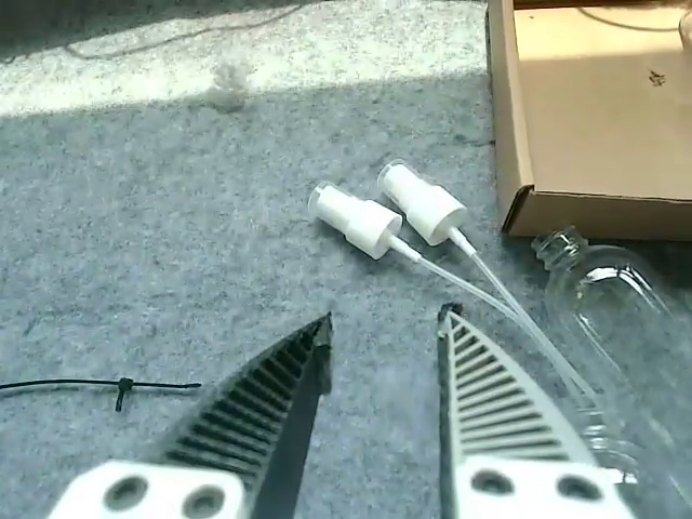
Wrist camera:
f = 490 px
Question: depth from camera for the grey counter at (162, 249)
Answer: I'd say 24.6 cm.

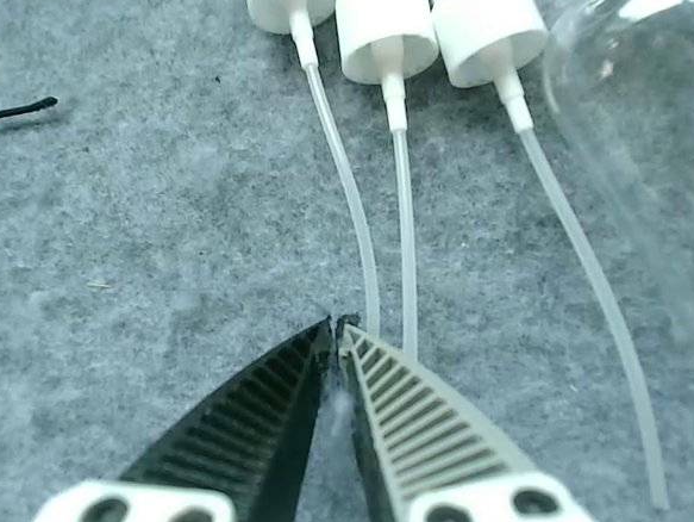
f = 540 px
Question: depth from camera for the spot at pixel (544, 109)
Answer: I'd say 13.2 cm.

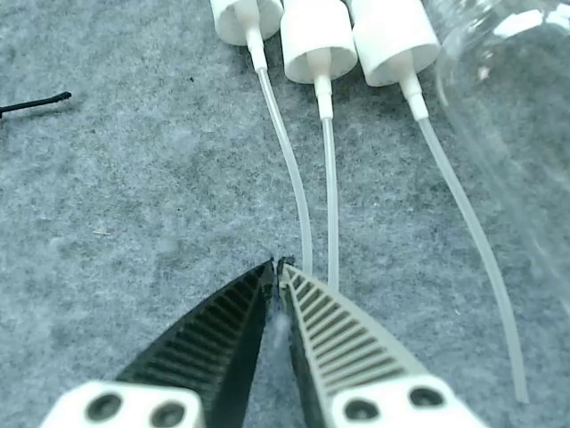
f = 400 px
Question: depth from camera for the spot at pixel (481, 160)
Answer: I'd say 12.7 cm.

